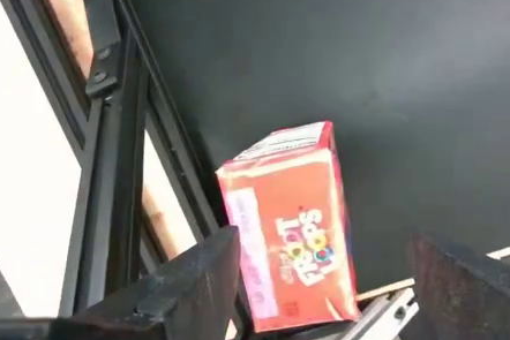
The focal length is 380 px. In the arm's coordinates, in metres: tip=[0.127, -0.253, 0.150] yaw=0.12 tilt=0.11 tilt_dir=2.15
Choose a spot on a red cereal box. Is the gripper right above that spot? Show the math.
Red cereal box: pixel (279, 180)
Going straight down, the gripper lands at: (323, 211)
Error right in the picture: about -0.016 m
Error up in the picture: about 0.011 m
Picture right, in the arm's axes = (cos(yaw), sin(yaw)) = (cos(0.12), sin(0.12)) = (0.993, 0.120)
Picture up, in the arm's axes = (-sin(yaw), cos(yaw)) = (-0.120, 0.993)
Move = error right * picture right + error up * picture up = -0.016 * (0.993, 0.120) + 0.011 * (-0.120, 0.993) = (-0.017, 0.009) m
New position = tip + move = (0.127, -0.253) + (-0.017, 0.009) = (0.110, -0.244) m
Length of the move = sqrt((-0.017)^2 + 0.009^2) = 0.019 m
Lined up (within 0.02 m)? 0.019 < 0.02, so yes
